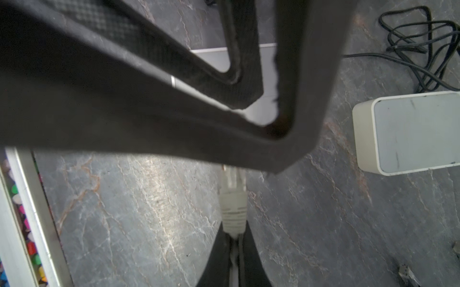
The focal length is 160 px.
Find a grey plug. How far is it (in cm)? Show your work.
Position in the image: (232, 199)
Edges: (218, 202), (247, 202)
Span in the image = 247 - 218 = 29 px
Physical span ≈ 1.2 cm
Distance from the camera = focal length × physical span / span in the image = 160 × 1.2 / 29 = 6.6 cm
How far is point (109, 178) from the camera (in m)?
0.149
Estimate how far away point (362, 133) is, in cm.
16.2
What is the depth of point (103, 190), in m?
0.149
